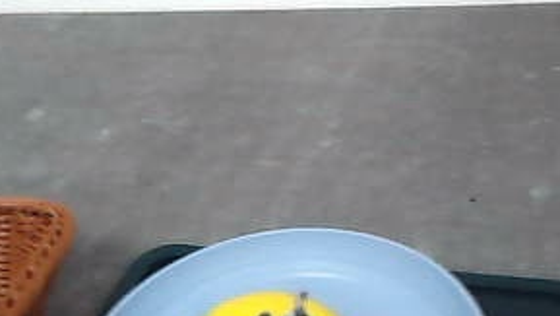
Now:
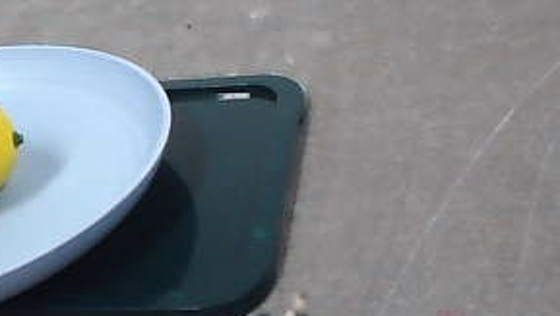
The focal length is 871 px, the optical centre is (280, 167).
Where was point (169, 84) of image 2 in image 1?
[468, 280]
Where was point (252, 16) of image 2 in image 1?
[534, 194]
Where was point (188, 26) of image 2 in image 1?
[473, 198]
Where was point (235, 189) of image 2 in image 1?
out of view
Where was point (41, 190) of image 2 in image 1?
out of view
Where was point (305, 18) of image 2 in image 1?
out of view
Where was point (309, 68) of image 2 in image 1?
out of view
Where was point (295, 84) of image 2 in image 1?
out of view
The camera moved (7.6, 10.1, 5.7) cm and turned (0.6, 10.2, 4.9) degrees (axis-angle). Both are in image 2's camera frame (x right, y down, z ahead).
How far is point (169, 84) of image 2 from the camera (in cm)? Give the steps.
Same point in image 1: (468, 280)
Lens distortion: small
With the camera's turn undone = (468, 280) rotated by (-0.6, -10.2, -4.9) degrees = (320, 277)
Parallax in y = 277 - 84 = 193 px
Pixels from centre = 277 - 167 = 110 px
Depth = (focal length * move down - pixels from centre * move ahead) / parallax = (871 * 10.1 - 110 * 5.7) / 193 = (8797.1 - 627) / 193 = 8170.1 / 193 = 42.3 cm
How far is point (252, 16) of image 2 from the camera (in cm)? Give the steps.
Same point in image 1: (534, 194)
Lens distortion: small
With the camera's turn undone = (534, 194) rotated by (-0.6, -10.2, -4.9) degrees = (374, 187)
Parallax in y = 187 - 16 = 171 px
Pixels from centre = 187 - 167 = 20 px
Depth = (focal length * move down - pixels from centre * move ahead) / parallax = (871 * 10.1 - 20 * 5.7) / 171 = (8797.1 - 114) / 171 = 8683.1 / 171 = 50.8 cm
